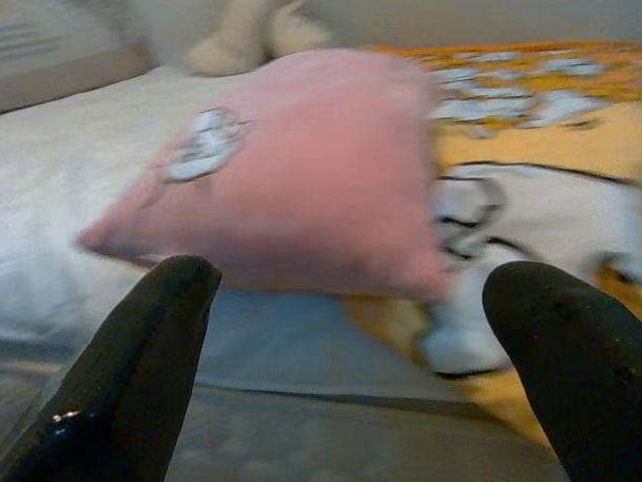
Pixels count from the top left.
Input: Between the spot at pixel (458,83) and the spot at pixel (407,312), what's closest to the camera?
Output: Closer: the spot at pixel (407,312)
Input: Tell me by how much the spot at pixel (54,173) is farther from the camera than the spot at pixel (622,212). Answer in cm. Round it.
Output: Approximately 32 cm.
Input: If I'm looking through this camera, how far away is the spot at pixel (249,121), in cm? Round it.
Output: Roughly 33 cm.
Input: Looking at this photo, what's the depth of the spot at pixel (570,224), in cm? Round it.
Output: About 29 cm.
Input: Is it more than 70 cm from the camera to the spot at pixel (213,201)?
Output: Nope
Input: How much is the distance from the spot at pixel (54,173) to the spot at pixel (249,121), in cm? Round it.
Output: I get 40 cm.
